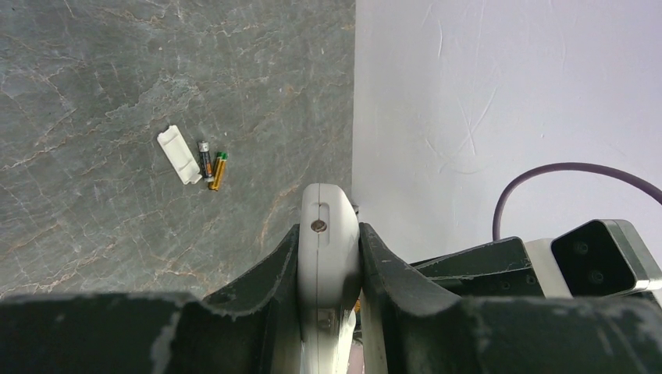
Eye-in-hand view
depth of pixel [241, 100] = 0.393 m
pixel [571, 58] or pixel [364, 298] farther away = pixel [571, 58]
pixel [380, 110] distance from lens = 0.730 m
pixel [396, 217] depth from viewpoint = 0.783 m
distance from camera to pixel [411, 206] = 0.762 m
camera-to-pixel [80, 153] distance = 0.242 m
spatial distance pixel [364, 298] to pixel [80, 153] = 0.243 m
